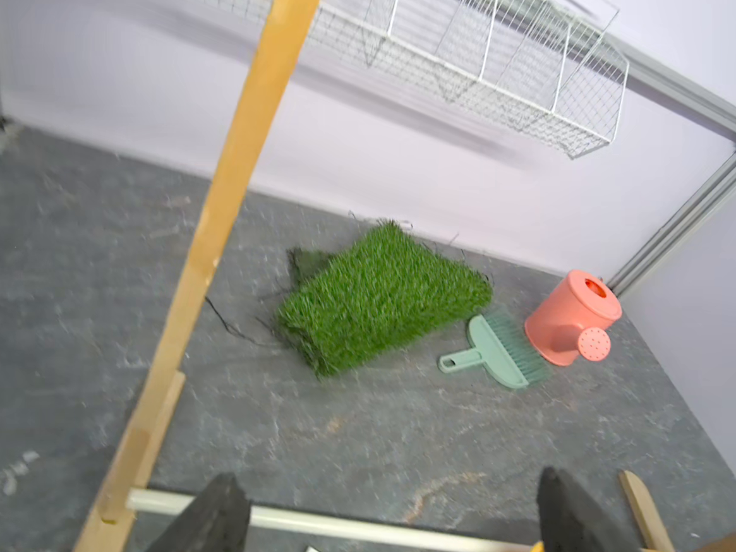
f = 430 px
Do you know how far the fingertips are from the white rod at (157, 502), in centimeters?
Distance is 31.8 cm.
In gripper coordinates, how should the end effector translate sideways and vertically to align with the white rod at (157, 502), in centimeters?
Go 17.4 cm left and 21.9 cm down.
